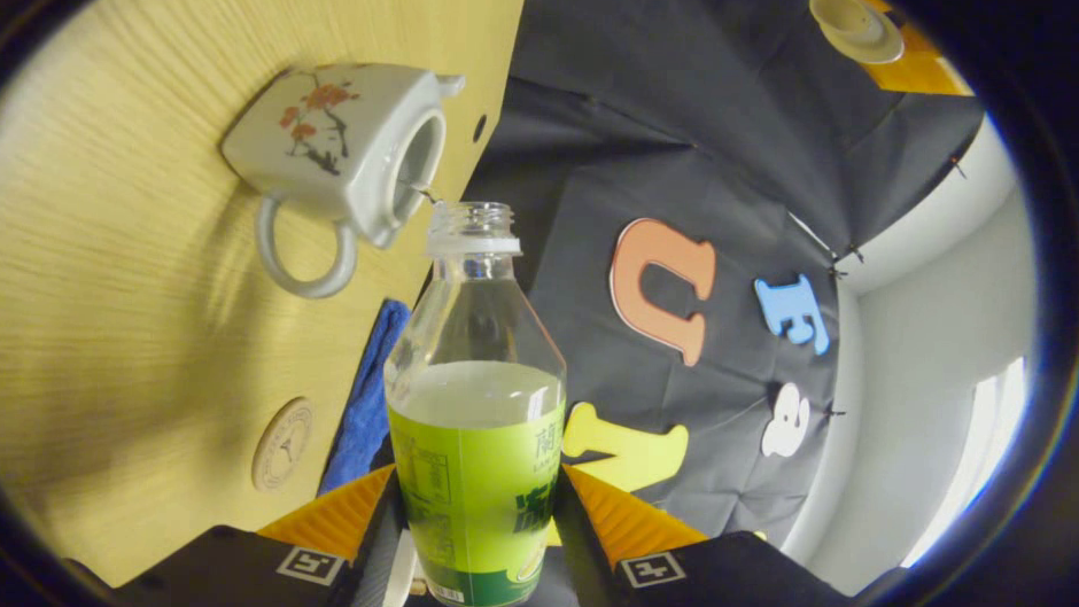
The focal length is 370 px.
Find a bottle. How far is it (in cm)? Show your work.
Position in the image: (475, 364)
Endpoints: (388, 406), (564, 406)
Size in pixels = 564 - 388 = 176 px
Actual size ≈ 5.5 cm
Distance = focal length * actual size / size in pixels = 370 * 5.5 / 176 = 11.6 cm
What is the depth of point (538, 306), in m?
0.71
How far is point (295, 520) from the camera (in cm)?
8.4
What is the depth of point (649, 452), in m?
0.67
